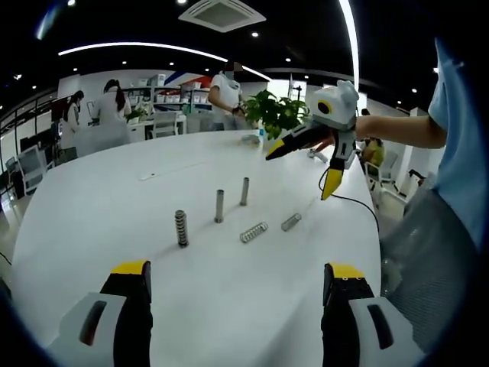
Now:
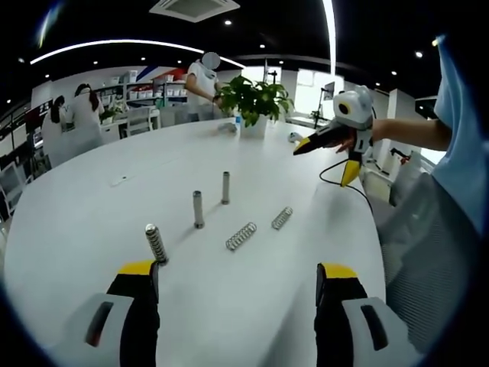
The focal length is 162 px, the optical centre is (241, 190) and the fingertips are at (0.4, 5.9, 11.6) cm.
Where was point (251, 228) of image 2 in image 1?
[263, 227]
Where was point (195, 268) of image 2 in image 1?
[212, 254]
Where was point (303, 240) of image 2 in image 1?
[308, 242]
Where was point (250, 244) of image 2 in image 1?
[261, 240]
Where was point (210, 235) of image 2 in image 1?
[227, 229]
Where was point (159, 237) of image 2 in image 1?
[185, 222]
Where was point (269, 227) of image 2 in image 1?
[279, 228]
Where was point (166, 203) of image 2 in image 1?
[190, 199]
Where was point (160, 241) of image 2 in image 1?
[185, 226]
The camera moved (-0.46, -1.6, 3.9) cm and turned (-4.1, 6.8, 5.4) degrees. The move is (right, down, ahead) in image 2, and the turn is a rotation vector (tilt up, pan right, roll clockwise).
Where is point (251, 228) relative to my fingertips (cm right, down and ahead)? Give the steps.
Same point in image 1: (263, 227)
Lens distortion: small
With the camera's turn undone = (263, 227) rotated by (4.1, -6.8, -5.4) degrees = (246, 213)
Shift in y = 213 - 228 = -15 px
Pixels from centre = 213 - 190 = 23 px
Depth = (focal length * move down - pixels from centre * move ahead) / shift = (162 * (-1.6) - 23 * 3.9) / (-15) = (-259.2 - 89.7) / (-15) = -348.9 / (-15) = 23.3 cm
Right of the camera = (x - centre x) * depth / focal length = (251 - 241) * 23.3 / 162 = 1.4 cm
Down from the camera = (y - centre y) * depth / focal length = (228 - 190) * 23.3 / 162 = 5.5 cm
Offset = (right, down, depth) - fingertips = (1.4, 5.5, 23.3) - (0.4, 5.9, 11.6) = (1.0, -0.4, 11.7) cm
Between the fingers? no
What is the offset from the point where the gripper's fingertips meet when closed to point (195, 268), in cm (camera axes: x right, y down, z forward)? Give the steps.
Same point in image 1: (212, 254)
Lens distortion: too large to triangulate
Depth by eye ≈ 17.2 cm
Right of the camera ≈ -5.4 cm
Down from the camera ≈ 9.3 cm
Offset = (right, down, depth) - fingertips = (-5.4, 9.3, 17.2) - (0.4, 5.9, 11.6) = (-5.8, 3.4, 5.6) cm
Between the fingers? no
